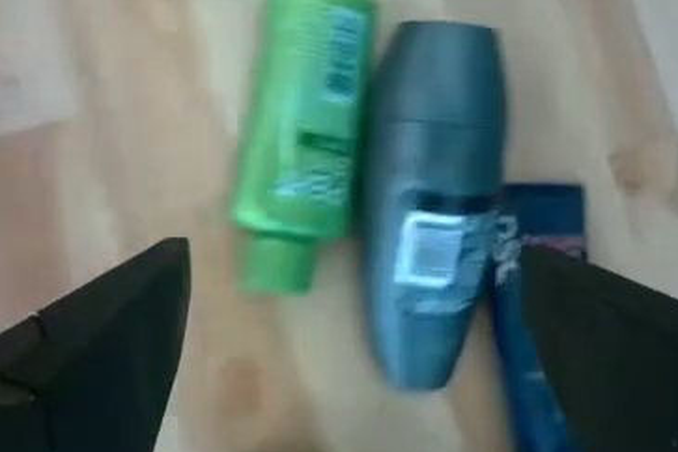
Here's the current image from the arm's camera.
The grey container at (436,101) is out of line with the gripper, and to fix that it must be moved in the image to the left.
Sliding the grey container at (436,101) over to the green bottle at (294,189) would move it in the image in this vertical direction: down.
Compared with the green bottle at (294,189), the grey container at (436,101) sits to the right in the photo.
